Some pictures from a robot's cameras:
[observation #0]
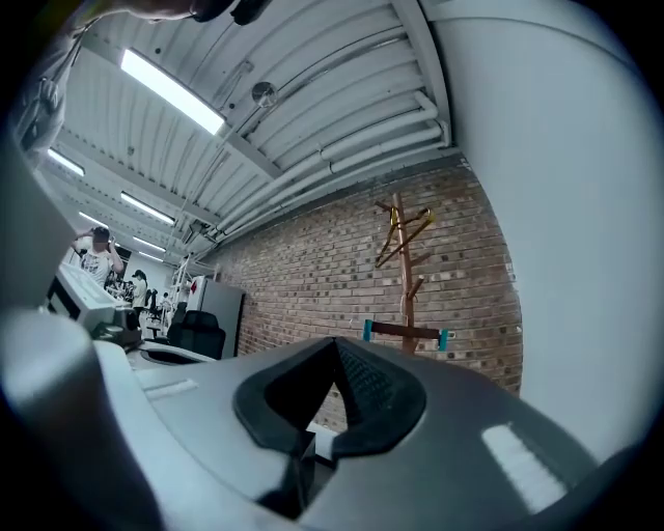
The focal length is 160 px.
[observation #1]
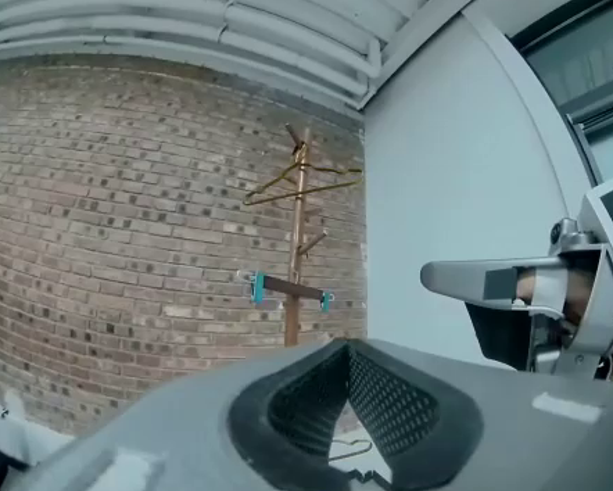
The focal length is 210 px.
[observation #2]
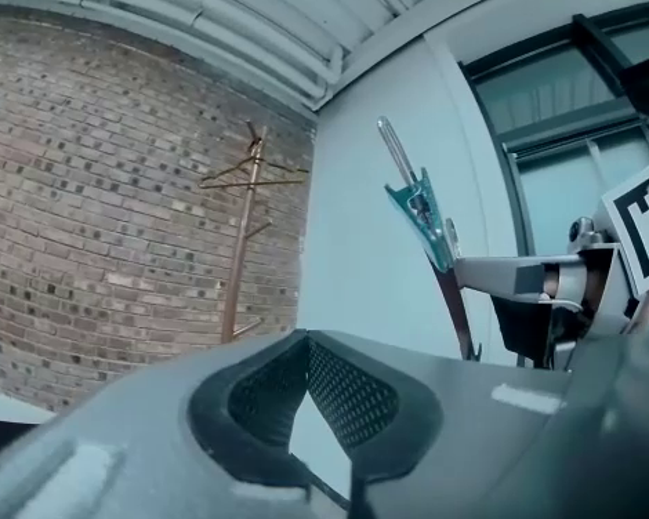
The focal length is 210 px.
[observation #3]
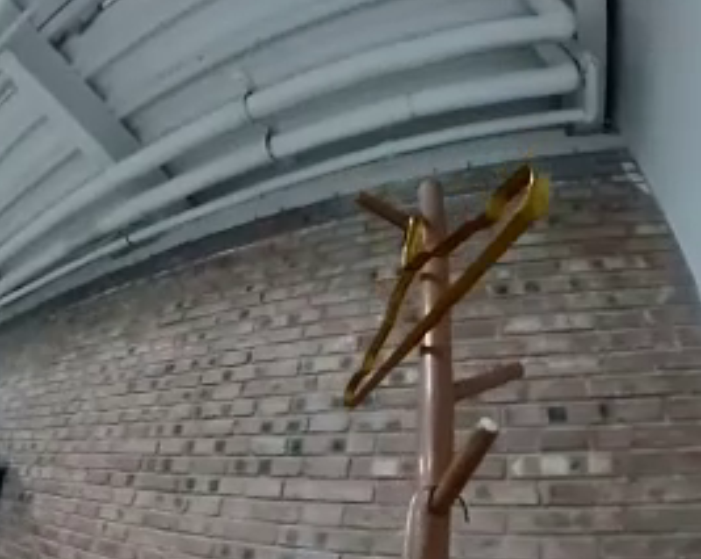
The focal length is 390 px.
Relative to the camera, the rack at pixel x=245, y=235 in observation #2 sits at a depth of 0.5 meters.
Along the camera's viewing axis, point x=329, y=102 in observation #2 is 1.4 meters out.
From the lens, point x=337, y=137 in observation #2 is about 1.3 meters away.
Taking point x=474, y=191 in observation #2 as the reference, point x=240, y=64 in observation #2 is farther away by 0.2 meters.
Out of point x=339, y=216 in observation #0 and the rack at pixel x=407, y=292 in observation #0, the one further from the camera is point x=339, y=216 in observation #0.
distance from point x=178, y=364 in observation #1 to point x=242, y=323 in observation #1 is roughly 0.3 meters
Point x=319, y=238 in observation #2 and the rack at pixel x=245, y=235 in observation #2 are 0.8 meters apart.
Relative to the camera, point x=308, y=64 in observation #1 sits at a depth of 1.0 meters.
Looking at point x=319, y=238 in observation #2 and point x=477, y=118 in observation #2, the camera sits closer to point x=477, y=118 in observation #2.
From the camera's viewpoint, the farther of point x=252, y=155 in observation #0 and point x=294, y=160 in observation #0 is point x=294, y=160 in observation #0.
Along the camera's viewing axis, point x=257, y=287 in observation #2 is 1.1 meters out.
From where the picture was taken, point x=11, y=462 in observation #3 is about 1.3 meters away.
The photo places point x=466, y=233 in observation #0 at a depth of 0.8 meters.
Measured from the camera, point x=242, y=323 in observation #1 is 0.9 meters away.
